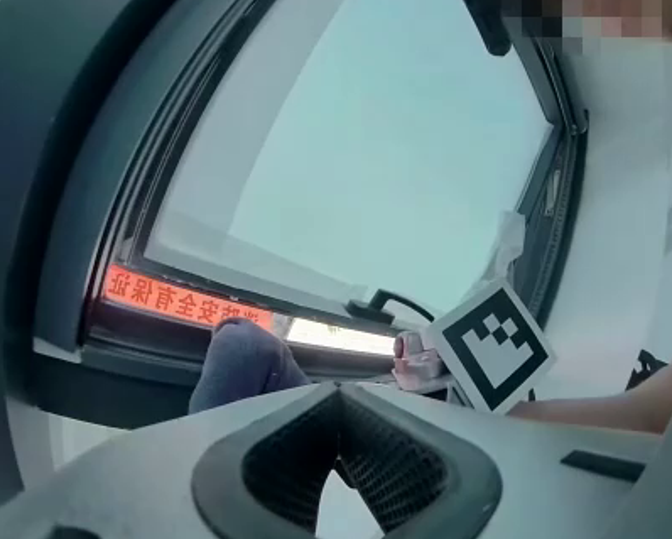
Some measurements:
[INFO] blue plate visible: false
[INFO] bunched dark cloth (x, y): <247, 362>
